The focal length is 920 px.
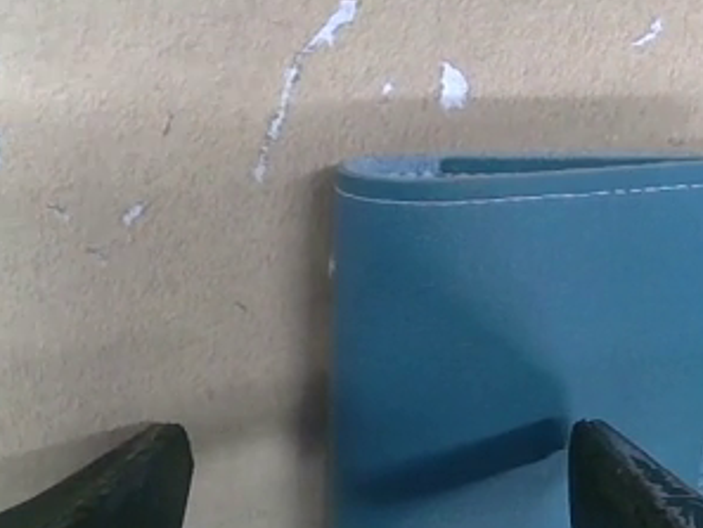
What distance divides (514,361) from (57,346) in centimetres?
7.0

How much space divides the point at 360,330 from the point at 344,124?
0.032 m

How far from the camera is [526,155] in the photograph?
0.509ft

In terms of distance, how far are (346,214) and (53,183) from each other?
42 millimetres

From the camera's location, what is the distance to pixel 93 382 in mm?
147

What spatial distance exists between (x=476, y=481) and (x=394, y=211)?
5.0 cm

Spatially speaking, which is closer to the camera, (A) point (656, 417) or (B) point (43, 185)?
(B) point (43, 185)

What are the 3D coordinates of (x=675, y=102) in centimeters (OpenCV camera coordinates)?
(5.8, -2.9, 16.0)

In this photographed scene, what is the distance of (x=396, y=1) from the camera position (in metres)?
0.141

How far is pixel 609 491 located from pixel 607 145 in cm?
6.7

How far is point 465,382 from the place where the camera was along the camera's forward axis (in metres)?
0.144

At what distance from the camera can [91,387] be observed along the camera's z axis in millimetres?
147

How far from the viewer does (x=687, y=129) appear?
0.535 feet

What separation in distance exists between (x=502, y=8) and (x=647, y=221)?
0.134ft

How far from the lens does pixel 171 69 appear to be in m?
0.135

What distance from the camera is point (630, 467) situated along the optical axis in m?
0.116

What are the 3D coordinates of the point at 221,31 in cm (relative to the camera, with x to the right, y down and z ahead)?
(-1.8, -3.3, 13.5)

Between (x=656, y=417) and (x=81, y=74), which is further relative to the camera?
(x=656, y=417)

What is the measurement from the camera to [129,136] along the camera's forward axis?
136mm

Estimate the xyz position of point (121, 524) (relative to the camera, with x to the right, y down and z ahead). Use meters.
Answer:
(-0.028, 0.032, 0.115)
